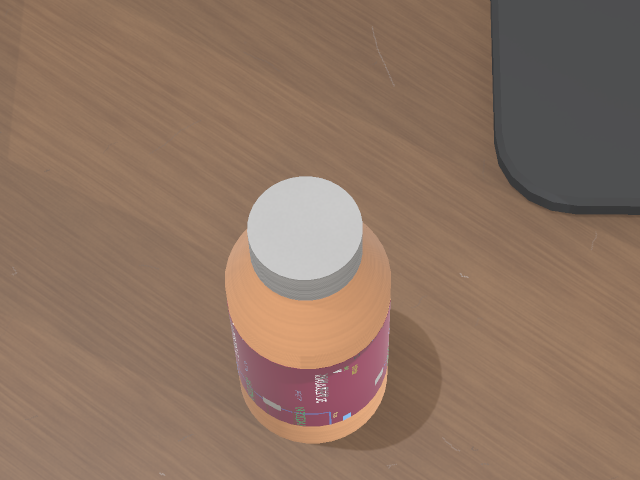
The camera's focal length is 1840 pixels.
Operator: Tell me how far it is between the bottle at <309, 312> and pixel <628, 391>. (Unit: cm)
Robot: 12.8
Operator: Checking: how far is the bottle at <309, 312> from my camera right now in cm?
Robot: 48.5
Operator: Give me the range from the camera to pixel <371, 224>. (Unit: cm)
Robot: 59.0
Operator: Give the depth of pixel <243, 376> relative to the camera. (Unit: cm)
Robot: 54.0
